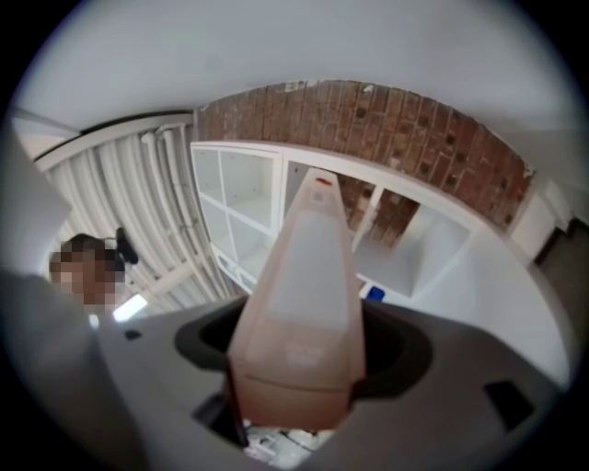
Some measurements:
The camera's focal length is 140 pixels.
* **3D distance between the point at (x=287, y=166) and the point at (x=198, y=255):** 191.1 cm
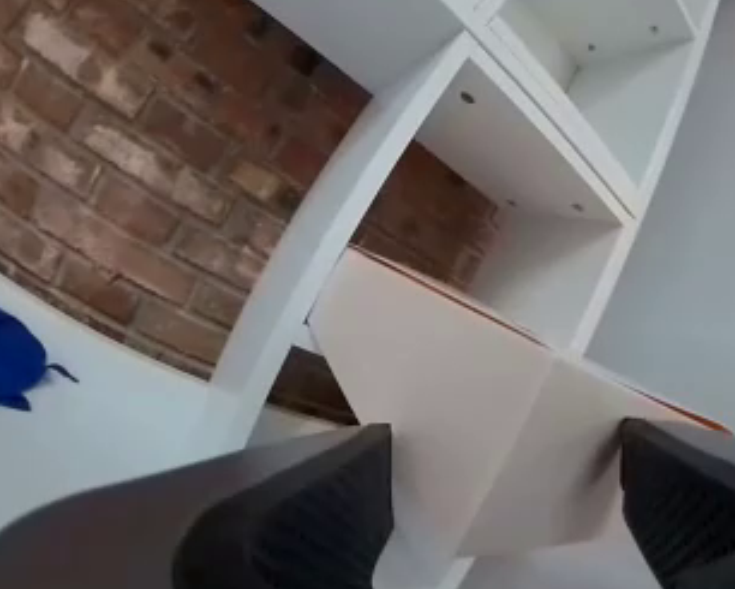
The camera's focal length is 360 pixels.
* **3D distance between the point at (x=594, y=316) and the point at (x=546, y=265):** 9.6 cm
